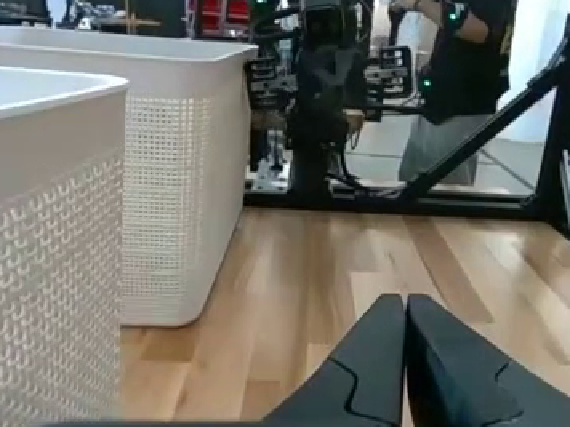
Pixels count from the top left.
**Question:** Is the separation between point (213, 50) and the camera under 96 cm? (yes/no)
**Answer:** yes

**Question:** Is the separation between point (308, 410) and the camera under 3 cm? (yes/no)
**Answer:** no

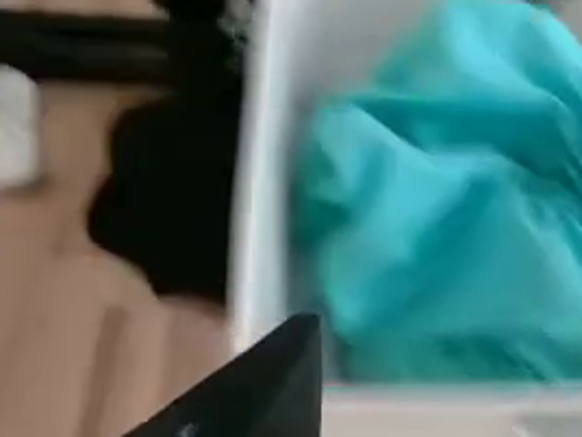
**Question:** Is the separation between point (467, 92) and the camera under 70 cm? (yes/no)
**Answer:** yes

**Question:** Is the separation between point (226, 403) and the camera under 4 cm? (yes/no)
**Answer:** no

